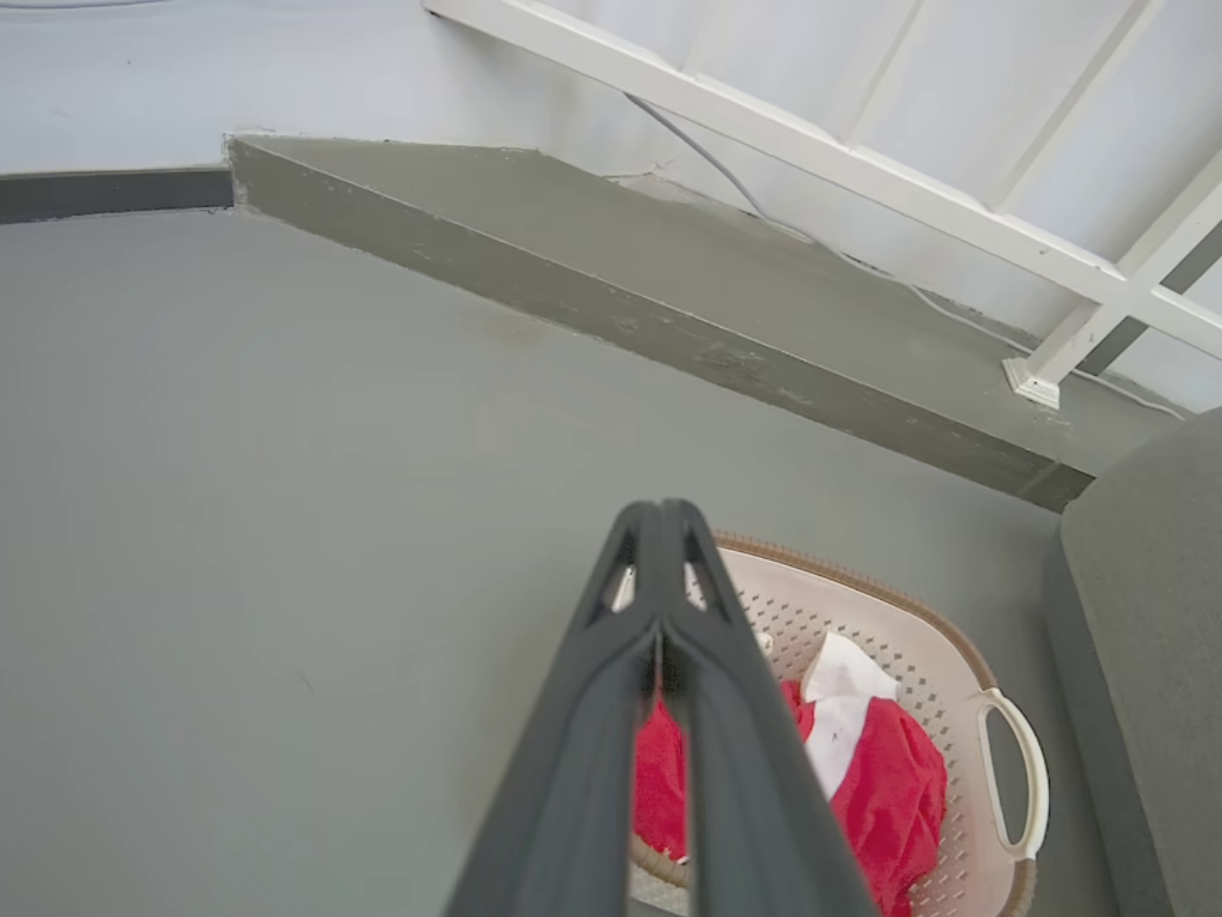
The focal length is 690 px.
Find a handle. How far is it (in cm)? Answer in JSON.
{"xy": [990, 699], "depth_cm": 45.5}
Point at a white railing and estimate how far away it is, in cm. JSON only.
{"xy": [1121, 283], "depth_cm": 78.9}
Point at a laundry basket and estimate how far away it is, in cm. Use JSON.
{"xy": [808, 600], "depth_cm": 50.5}
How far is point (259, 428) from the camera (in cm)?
56.9
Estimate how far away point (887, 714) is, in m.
0.45
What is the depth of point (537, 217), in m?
0.79
